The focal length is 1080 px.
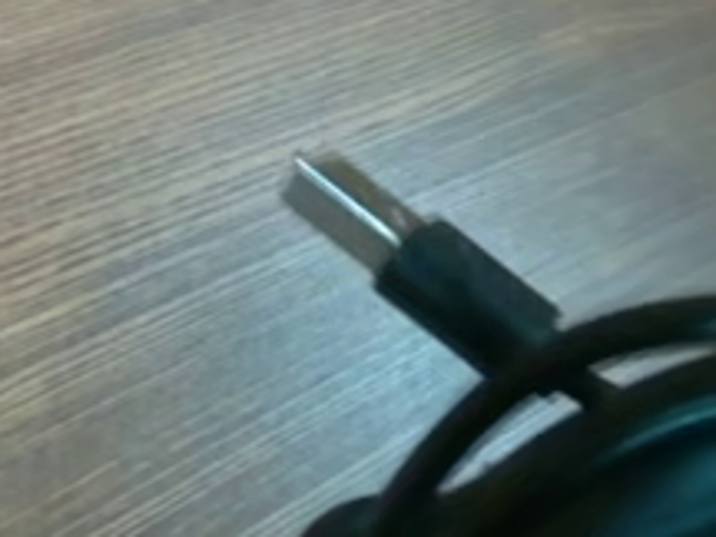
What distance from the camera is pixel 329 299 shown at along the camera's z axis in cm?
31.8

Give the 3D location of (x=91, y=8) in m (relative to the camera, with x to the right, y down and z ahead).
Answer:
(-0.073, -0.070, 0.300)

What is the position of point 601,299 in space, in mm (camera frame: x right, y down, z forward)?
(85, 12, 379)

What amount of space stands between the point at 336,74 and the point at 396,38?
0.095 ft

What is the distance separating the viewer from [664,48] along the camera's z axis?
42.9 cm

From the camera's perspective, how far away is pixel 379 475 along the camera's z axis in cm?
31.3

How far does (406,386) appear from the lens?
12.81 inches

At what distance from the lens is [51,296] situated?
0.27 metres

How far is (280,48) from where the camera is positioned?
0.33 meters

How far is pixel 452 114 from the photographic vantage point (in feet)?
1.19

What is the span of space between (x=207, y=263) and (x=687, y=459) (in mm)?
223

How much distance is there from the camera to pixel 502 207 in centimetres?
36.4

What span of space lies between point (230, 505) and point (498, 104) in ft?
0.56

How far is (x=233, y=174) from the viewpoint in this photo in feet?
1.02

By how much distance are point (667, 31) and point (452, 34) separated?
109 millimetres

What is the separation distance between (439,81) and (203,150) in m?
0.09

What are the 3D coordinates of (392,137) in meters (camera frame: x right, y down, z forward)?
(0.011, -0.040, 0.346)
